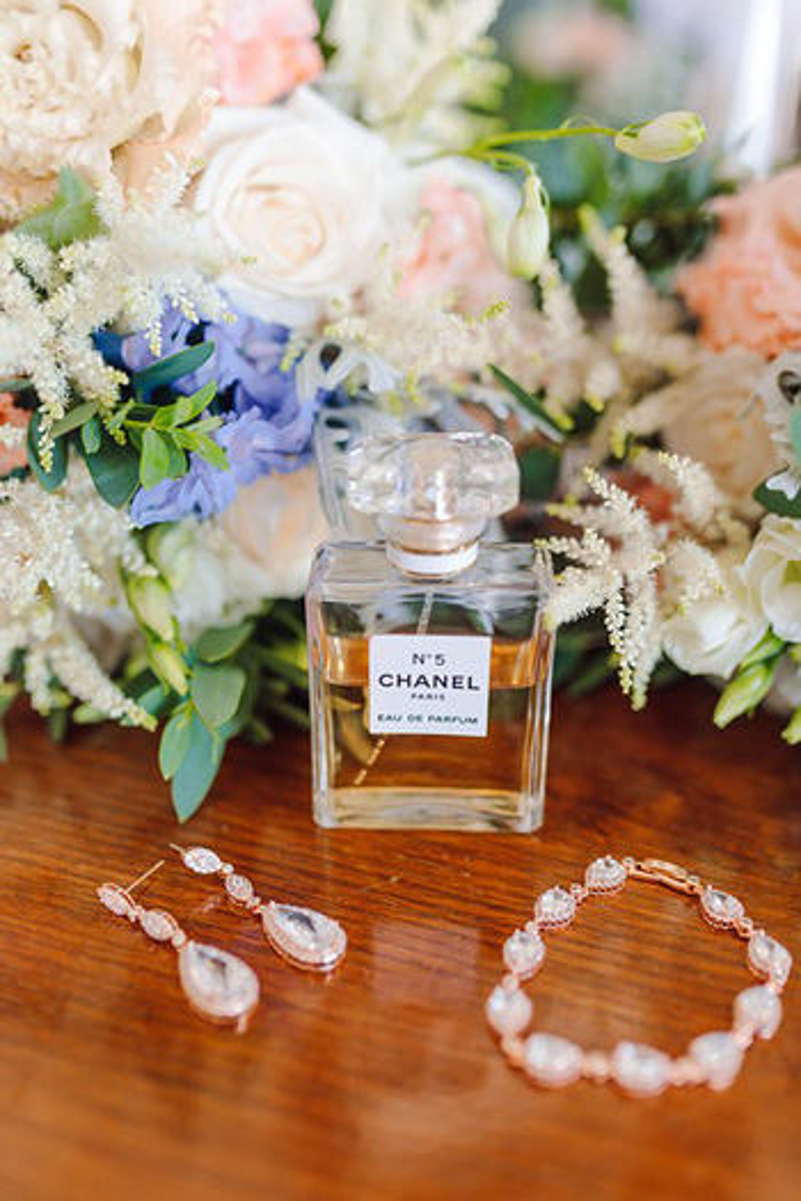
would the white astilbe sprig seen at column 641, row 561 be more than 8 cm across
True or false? false
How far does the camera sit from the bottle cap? 46 cm
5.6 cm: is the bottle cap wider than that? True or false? false
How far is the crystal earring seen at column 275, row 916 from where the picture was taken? 46 cm
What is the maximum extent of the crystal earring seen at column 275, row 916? 5 cm
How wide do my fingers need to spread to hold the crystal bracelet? 7 cm
